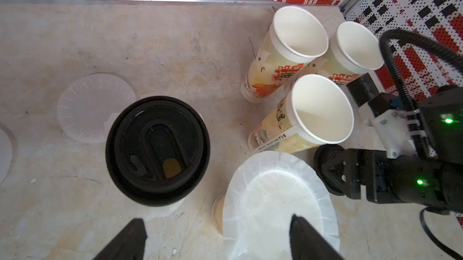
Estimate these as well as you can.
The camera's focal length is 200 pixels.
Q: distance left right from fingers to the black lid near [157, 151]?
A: 4.8 cm to the left
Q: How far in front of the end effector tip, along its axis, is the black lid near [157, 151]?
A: roughly 7.2 cm
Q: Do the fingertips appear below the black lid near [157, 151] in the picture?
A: yes
